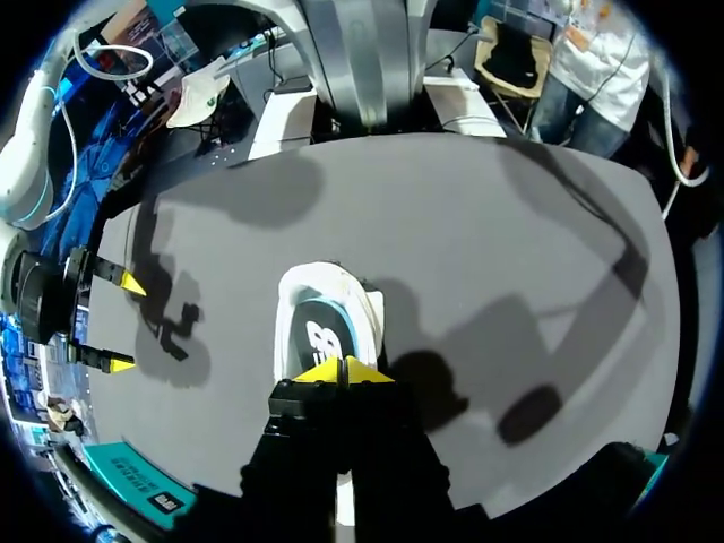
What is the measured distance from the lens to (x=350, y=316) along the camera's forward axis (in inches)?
6.81

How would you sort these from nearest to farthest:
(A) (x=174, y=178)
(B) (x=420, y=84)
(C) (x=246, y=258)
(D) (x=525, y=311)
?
(D) (x=525, y=311)
(C) (x=246, y=258)
(B) (x=420, y=84)
(A) (x=174, y=178)

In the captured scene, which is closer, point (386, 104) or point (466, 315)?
point (466, 315)

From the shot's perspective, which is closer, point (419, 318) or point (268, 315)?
point (419, 318)

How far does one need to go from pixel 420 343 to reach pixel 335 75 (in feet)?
2.114

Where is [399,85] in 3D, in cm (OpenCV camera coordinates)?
(12.3, -49.9, 49.4)

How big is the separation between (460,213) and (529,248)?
0.106 metres

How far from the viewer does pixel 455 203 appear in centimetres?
28.1

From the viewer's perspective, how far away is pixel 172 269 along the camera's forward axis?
33.0 cm

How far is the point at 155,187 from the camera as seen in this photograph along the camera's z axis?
1.584 meters

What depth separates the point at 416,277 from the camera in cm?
26.4

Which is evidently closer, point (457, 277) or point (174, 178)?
point (457, 277)

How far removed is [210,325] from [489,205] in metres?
0.414

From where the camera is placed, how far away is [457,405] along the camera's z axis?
21.6cm

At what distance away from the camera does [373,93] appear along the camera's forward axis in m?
0.496

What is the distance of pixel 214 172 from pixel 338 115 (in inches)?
18.13

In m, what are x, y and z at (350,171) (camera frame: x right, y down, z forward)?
(-0.006, -0.141, 0.319)

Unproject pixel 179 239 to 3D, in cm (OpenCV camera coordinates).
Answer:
(-31.4, -5.7, 34.5)

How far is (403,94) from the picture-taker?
532 millimetres

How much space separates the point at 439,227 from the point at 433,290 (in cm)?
7.7

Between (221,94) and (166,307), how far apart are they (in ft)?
5.376

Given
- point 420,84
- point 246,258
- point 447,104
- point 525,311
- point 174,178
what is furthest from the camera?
point 174,178

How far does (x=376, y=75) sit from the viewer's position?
439 mm
